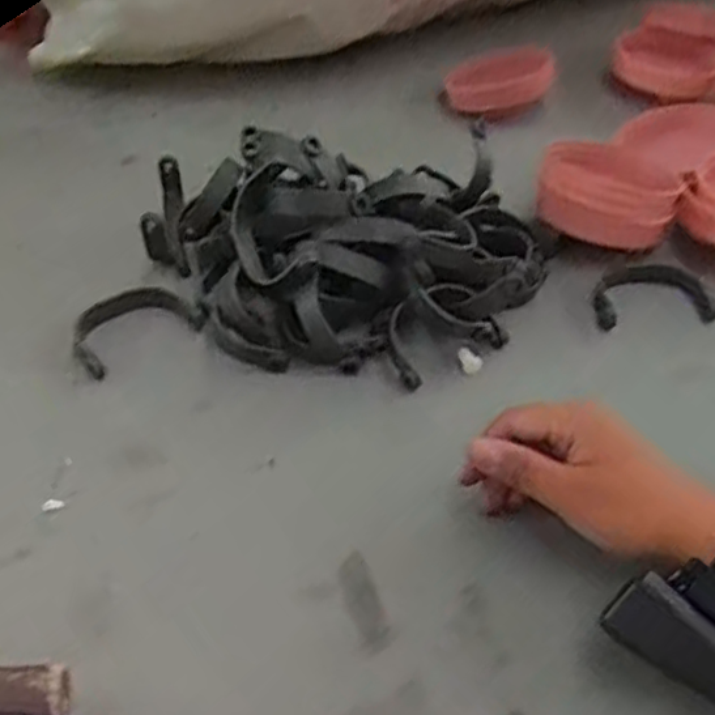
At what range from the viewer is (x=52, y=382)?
508 millimetres

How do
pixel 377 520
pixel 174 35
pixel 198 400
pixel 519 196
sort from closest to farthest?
pixel 377 520
pixel 198 400
pixel 174 35
pixel 519 196

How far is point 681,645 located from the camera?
0.35 m

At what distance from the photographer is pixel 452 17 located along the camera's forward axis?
2.833 feet

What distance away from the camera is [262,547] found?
1.417 ft

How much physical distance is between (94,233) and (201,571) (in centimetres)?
28.2

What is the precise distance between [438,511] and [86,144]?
46.4 centimetres

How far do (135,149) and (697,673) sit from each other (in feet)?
1.89

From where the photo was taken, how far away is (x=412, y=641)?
0.40 m

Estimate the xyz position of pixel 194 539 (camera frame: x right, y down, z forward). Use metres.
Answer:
(-0.082, 0.092, 0.436)

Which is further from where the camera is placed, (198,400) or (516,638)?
(198,400)

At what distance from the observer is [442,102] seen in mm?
772

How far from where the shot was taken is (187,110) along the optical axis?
2.538 ft

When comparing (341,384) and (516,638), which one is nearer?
(516,638)

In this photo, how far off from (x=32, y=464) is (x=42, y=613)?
3.74 inches

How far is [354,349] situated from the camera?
52.1 cm

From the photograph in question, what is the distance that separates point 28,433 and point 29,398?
0.083ft

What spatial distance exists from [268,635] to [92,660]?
79 millimetres

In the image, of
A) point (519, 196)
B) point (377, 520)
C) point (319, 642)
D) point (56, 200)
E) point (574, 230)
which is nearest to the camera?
point (319, 642)

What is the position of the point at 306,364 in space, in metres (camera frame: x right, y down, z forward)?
(-0.031, 0.004, 0.525)

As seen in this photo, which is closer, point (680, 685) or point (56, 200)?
point (680, 685)

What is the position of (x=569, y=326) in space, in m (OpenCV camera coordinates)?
(0.135, -0.020, 0.552)

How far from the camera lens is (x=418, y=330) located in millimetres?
520
